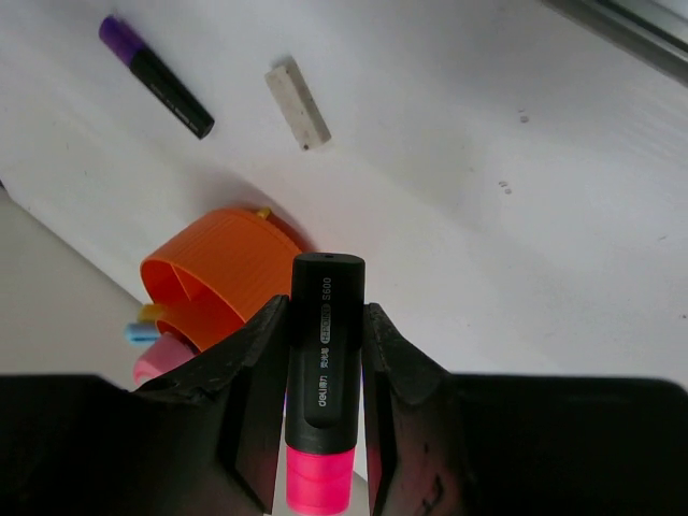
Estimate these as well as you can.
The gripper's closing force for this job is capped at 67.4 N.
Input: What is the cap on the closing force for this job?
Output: The closing force is capped at 67.4 N.
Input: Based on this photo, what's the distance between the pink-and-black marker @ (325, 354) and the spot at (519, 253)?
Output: ~6.5 inches
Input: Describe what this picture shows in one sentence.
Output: A black gripper holds a black and pink marker above a white surface, where a purple-capped marker, a small pale block and an orange container are lying.
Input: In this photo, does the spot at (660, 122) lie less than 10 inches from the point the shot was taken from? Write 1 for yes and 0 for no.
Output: 1
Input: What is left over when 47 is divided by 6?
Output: The remainder is 5.
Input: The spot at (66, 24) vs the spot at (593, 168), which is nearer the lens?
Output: the spot at (593, 168)
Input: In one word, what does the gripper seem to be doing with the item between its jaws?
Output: Holding
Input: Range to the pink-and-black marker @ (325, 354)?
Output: ~5.7 inches
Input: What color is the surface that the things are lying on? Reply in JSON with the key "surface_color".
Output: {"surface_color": "white"}
